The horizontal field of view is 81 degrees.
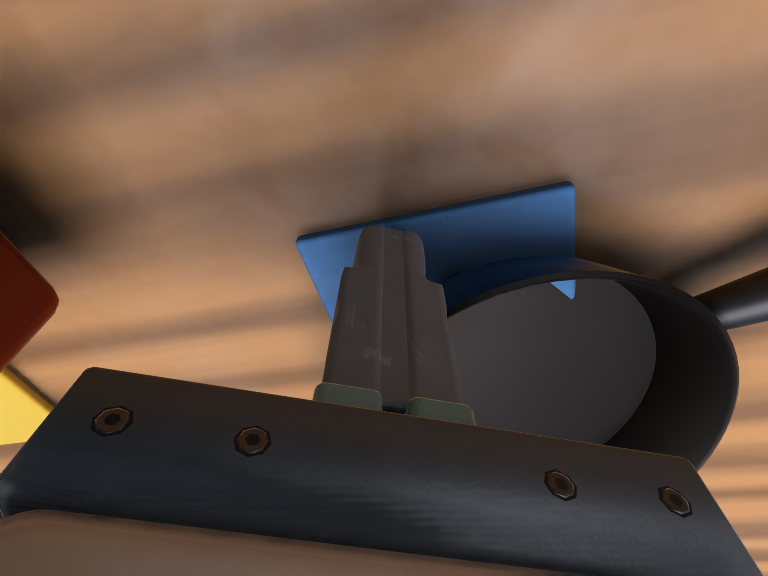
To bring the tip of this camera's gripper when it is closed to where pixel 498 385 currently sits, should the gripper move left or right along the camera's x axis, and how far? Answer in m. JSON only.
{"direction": "right", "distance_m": 0.049}

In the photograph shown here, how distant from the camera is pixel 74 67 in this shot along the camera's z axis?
5.42 inches

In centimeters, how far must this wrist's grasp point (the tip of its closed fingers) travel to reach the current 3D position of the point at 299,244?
3.5

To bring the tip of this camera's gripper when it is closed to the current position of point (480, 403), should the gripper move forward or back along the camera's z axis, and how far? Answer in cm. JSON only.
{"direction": "forward", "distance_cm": 4.5}

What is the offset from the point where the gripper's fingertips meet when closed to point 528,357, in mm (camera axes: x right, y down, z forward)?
(60, 37, 35)

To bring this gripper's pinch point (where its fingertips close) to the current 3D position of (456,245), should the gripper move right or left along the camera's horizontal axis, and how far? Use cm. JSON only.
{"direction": "right", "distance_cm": 2.6}

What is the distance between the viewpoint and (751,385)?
21.1cm

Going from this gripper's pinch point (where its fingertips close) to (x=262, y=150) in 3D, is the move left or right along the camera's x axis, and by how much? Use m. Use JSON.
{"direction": "left", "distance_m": 0.041}

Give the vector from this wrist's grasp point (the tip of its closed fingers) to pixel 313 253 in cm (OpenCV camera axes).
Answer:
(-2.7, -0.5, 1.5)

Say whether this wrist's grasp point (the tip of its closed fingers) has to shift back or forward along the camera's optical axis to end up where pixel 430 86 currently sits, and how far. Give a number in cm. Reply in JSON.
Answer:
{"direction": "back", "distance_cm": 1.8}

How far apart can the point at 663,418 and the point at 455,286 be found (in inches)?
4.80

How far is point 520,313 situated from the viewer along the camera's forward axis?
0.580 feet

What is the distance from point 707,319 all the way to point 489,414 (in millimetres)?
93

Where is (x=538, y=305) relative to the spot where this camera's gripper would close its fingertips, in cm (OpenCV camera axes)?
(6.0, 1.5, 2.2)

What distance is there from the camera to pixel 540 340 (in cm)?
18.4

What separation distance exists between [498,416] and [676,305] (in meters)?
0.087

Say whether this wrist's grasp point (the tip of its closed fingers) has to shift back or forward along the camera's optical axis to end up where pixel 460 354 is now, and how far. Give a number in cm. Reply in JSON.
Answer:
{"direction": "forward", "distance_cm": 3.1}

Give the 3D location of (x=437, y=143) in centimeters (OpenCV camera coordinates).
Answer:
(1.7, -4.7, 14.6)

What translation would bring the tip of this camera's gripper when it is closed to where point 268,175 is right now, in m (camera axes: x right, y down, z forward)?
(-0.041, -0.031, 0.004)

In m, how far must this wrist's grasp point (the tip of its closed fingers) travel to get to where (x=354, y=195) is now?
0.028
